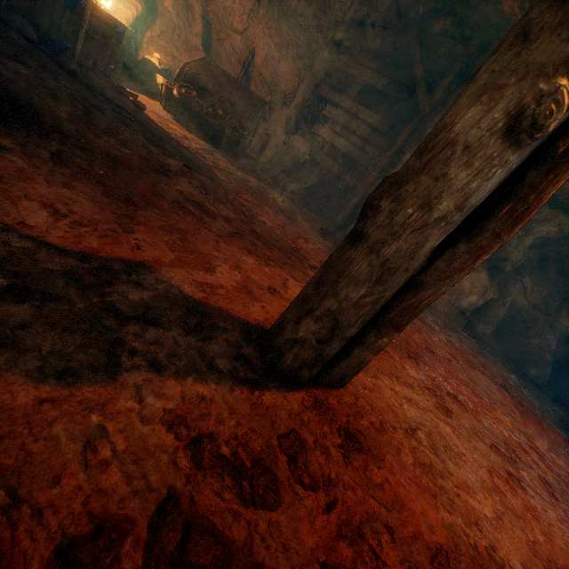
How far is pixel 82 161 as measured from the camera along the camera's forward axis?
196 centimetres

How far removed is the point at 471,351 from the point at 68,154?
555cm

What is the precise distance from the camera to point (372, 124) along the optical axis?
21.9 ft

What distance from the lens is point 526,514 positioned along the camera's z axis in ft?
5.24

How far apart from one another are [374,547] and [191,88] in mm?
6362

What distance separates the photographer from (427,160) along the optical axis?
1.02 m

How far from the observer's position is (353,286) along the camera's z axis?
1.18 meters

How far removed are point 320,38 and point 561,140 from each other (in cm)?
926

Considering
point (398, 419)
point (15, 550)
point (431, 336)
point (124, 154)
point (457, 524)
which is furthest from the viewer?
point (431, 336)

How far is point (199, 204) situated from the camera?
8.52 feet

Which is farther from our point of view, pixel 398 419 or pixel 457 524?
pixel 398 419

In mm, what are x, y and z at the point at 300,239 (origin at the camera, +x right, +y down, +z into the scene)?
(212, -580, 3674)

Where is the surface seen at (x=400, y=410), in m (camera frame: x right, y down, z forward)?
(0.72, 0.78, 1.76)

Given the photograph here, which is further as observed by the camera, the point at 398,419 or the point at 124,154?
the point at 124,154

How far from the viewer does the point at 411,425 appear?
1.69m

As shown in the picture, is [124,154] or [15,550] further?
[124,154]

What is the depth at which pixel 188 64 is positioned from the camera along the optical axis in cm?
523

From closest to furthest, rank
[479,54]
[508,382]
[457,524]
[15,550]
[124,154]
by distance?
[15,550], [457,524], [124,154], [508,382], [479,54]

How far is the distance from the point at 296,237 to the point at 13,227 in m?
2.82

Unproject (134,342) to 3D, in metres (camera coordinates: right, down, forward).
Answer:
(-0.55, 0.21, 1.04)

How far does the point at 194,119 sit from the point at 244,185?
2.10 metres

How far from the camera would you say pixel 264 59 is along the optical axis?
7.85m

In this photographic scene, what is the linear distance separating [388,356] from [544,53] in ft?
6.58
